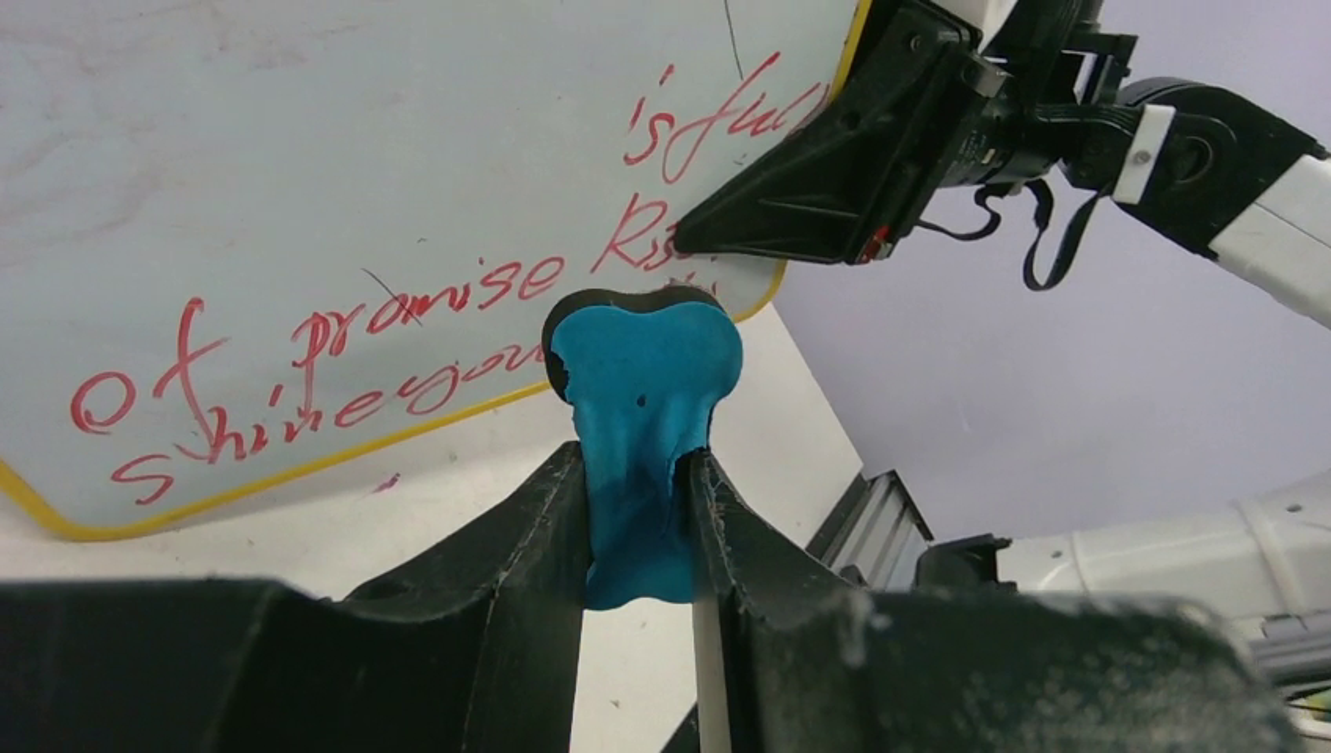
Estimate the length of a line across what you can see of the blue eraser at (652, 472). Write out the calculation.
Real size: about 6.4 cm
Endpoints: (638, 294), (663, 600)
Apparent size = sqrt((663 - 638)^2 + (600 - 294)^2) = 307 px
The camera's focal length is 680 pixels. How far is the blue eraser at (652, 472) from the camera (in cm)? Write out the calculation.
Depth = focal length * real size / apparent size = 680 * 6.4 / 307 = 14.2 cm
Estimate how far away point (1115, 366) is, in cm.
64.3
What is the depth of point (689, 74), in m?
0.23
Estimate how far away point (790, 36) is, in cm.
23.7
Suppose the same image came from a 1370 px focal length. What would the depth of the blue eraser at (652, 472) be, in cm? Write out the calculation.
Depth = focal length * real size / apparent size = 1370 * 6.4 / 307 = 28.6 cm
